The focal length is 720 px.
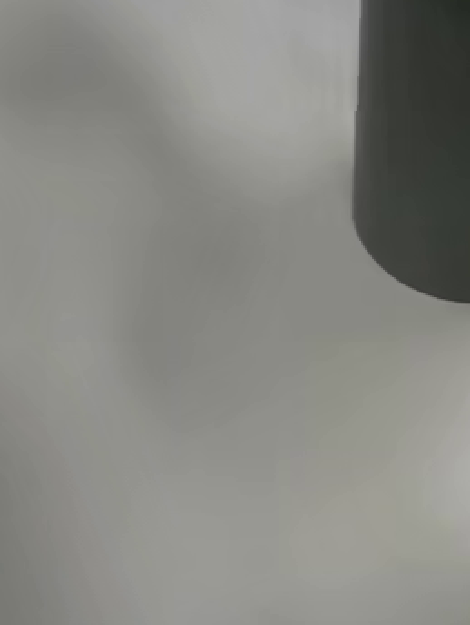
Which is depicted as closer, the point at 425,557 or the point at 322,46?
the point at 425,557

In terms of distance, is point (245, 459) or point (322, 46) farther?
point (322, 46)

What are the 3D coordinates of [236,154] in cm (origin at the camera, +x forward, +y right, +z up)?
(55.8, 0.1, 12.1)

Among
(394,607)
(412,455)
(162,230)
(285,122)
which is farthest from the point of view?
(285,122)

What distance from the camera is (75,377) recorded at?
450 mm

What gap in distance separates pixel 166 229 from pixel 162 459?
17.7 centimetres

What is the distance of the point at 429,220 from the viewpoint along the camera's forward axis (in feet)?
1.385

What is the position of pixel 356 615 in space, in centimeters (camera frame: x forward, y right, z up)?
(36.7, 6.4, -16.0)

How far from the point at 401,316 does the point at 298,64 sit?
0.864ft

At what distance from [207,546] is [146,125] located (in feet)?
1.119

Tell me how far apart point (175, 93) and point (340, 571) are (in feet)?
1.323

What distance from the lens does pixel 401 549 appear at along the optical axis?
38.6cm

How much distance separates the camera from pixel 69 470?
0.415 meters

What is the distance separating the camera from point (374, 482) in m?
0.408

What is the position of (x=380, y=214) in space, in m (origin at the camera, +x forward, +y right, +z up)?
(0.461, 0.093, 0.063)

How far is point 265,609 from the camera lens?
37.0 cm

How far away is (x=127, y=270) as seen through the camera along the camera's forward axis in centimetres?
49.7

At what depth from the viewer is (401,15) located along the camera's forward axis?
13.15 inches

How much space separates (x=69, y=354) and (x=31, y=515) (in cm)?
10.7

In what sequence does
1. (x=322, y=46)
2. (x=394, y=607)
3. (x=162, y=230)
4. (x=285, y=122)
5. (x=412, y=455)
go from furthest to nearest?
(x=322, y=46)
(x=285, y=122)
(x=162, y=230)
(x=412, y=455)
(x=394, y=607)

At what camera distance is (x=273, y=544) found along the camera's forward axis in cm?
38.9

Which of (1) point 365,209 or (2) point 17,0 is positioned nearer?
(1) point 365,209

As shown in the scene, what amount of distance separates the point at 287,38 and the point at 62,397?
0.382 m
